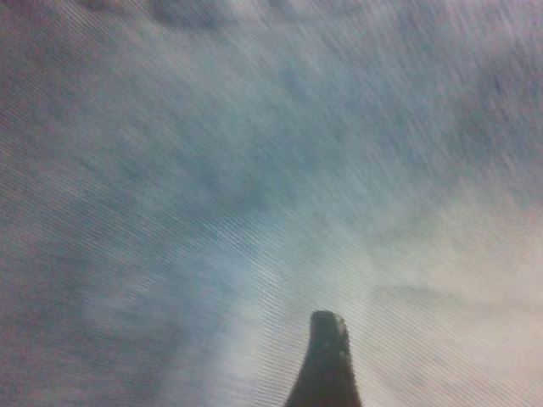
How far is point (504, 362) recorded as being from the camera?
0.468ft

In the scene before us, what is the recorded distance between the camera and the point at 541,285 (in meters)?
0.136
